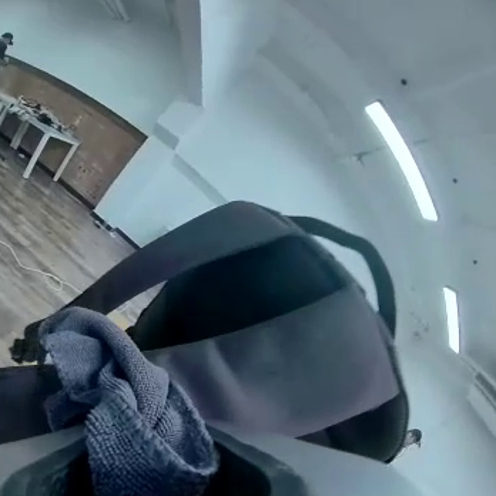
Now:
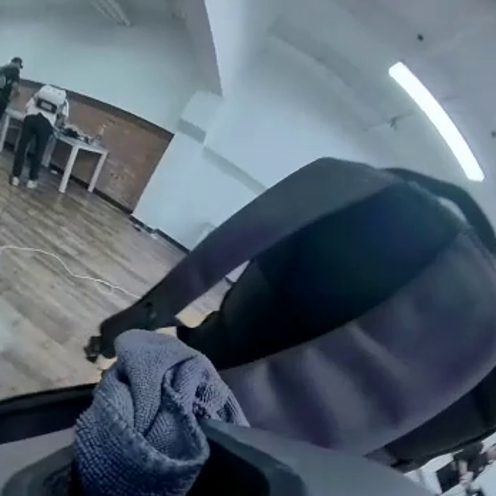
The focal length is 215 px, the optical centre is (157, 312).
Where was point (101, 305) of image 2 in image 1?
[47, 300]
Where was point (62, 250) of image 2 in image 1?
[14, 239]
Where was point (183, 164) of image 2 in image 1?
[151, 168]
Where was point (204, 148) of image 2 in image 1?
[174, 155]
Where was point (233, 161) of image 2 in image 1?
[200, 173]
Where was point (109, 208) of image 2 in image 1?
[71, 201]
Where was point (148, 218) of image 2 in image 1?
[110, 216]
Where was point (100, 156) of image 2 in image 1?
[71, 146]
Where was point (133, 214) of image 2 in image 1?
[95, 210]
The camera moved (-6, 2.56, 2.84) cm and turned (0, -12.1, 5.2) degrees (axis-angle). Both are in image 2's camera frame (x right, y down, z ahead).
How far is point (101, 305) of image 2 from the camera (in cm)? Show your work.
Match in image 1: (47, 300)
Lens distortion: too large to triangulate
Depth ≈ 157.1 cm
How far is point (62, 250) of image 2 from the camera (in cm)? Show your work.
Match in image 1: (14, 239)
Lens distortion: too large to triangulate
Depth ≈ 179.3 cm
